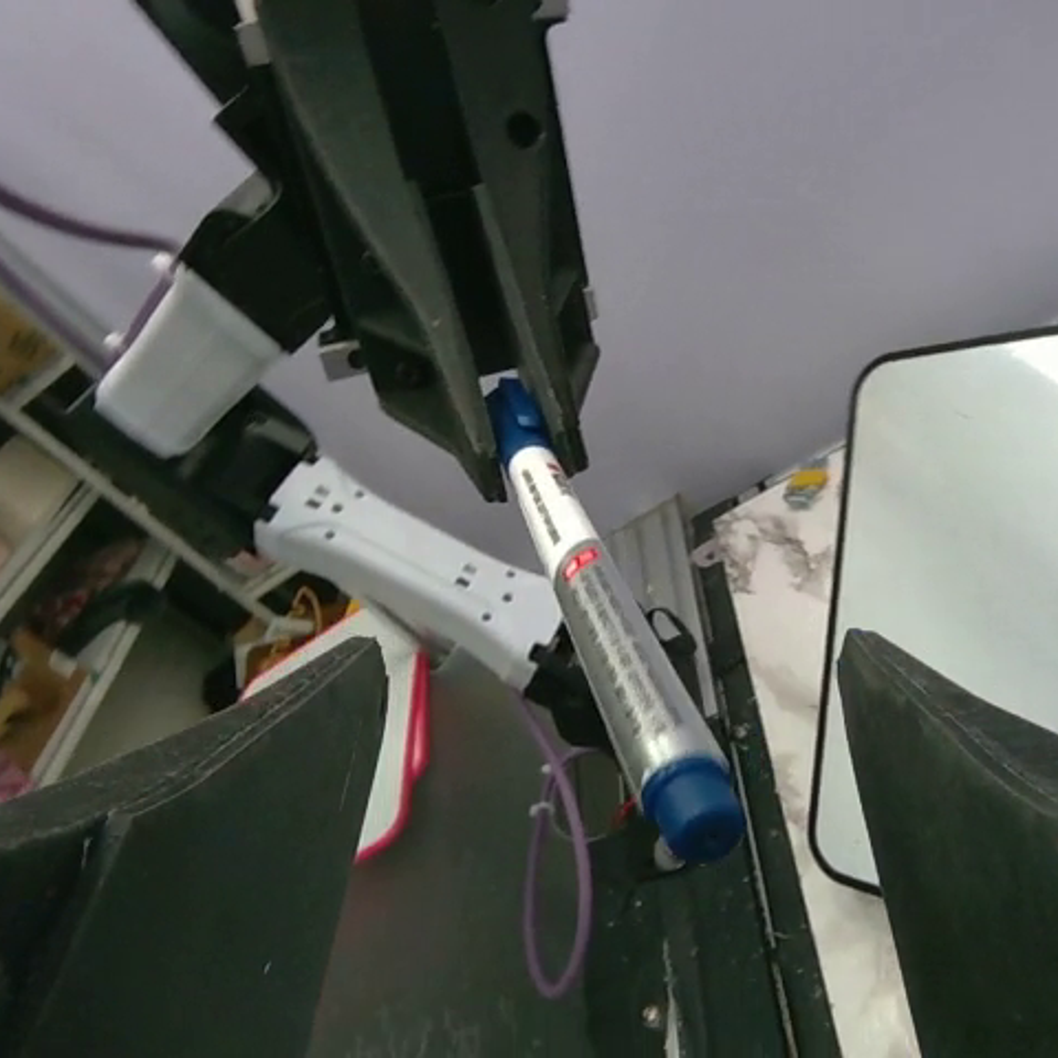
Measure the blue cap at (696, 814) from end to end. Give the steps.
True size ≈ 1.1 cm
Opposite edges: (672, 765), (718, 858)
Size in pixels = √((718 - 672)² + (858 - 765)²) = 104 px
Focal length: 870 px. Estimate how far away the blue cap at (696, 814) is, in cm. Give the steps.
Distance = focal length × true size / size in pixels = 870 × 1.1 / 104 = 9.2 cm
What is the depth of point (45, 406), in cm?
223.3
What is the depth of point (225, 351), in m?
0.397
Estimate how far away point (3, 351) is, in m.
2.093
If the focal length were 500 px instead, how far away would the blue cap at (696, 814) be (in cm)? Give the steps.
Distance = focal length × true size / size in pixels = 500 × 1.1 / 104 = 5.3 cm
